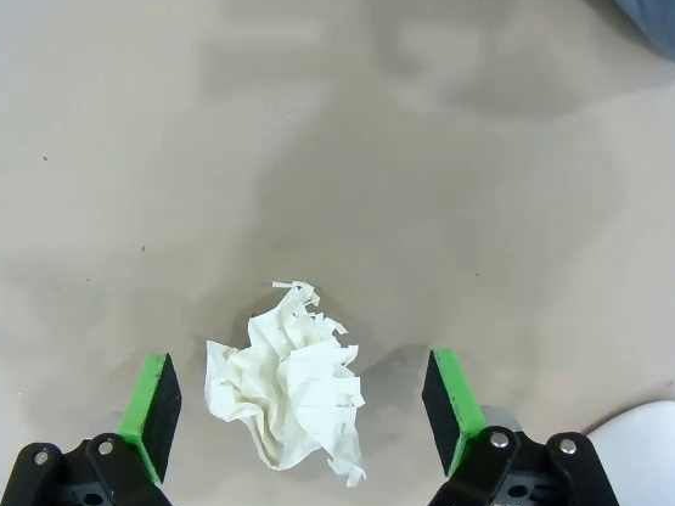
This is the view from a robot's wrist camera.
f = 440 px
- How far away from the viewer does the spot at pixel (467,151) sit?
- 4.6 inches from the camera.
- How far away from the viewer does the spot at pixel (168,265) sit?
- 5.2 inches from the camera.
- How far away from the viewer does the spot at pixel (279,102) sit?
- 4.4 inches from the camera.
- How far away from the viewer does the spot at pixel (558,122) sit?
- 4.4 inches from the camera.
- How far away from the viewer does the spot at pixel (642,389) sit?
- 6.3 inches from the camera.
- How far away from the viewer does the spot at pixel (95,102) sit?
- 4.3 inches from the camera.
